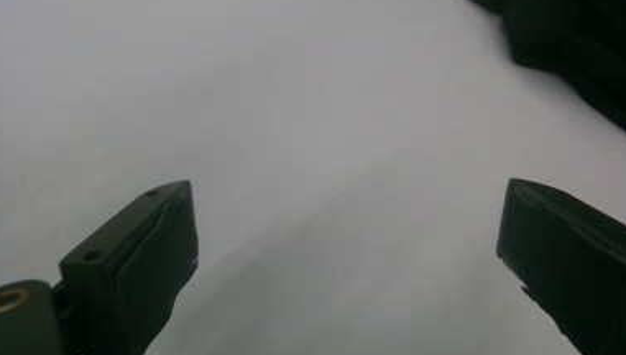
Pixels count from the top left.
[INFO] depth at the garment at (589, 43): 19.0 centimeters
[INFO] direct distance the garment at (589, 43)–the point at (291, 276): 19.9 centimeters
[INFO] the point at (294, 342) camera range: 12.3 centimeters
